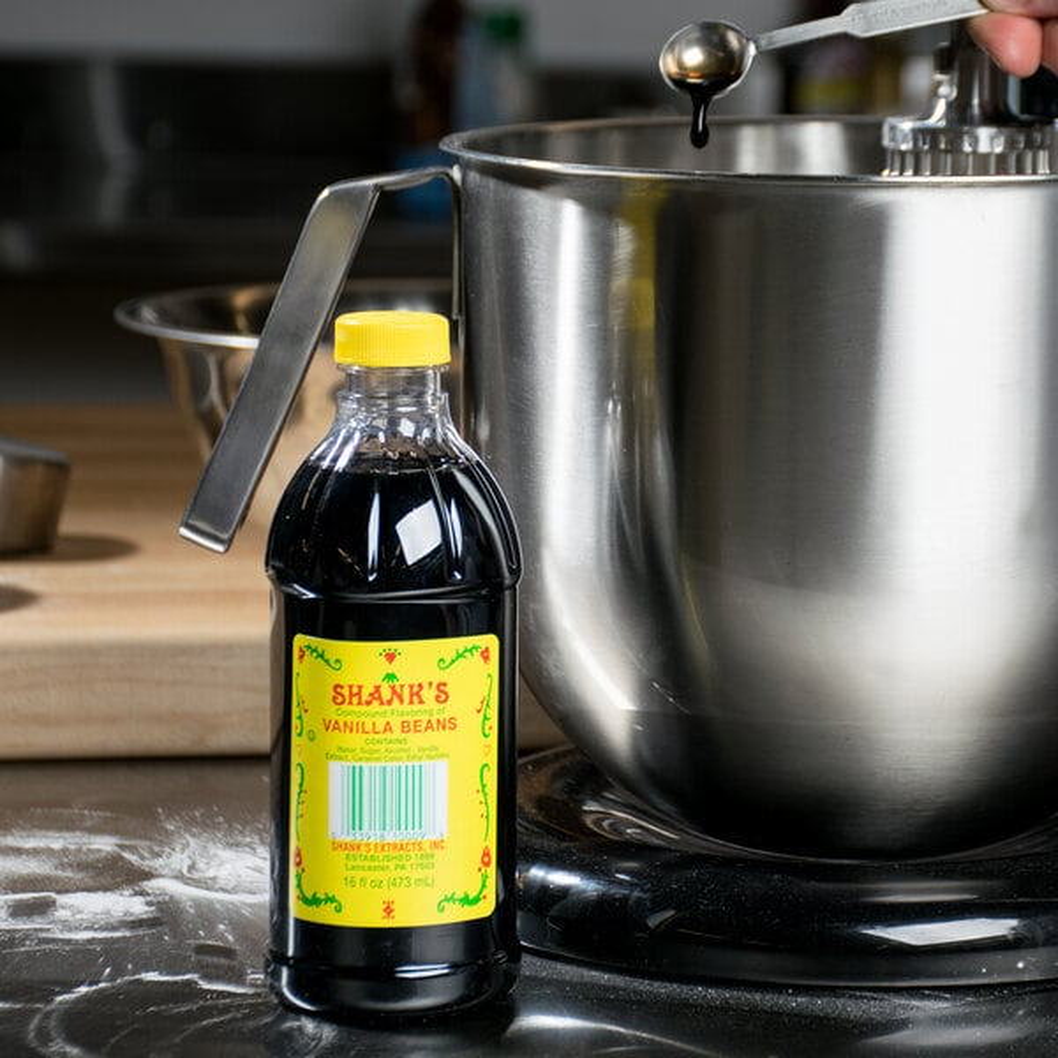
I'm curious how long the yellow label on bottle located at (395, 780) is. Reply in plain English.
7.7 cm.

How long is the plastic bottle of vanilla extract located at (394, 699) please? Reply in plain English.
Somewhere around 19.5 cm.

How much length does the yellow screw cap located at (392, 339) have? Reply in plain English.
My estimate is 3.1 cm.

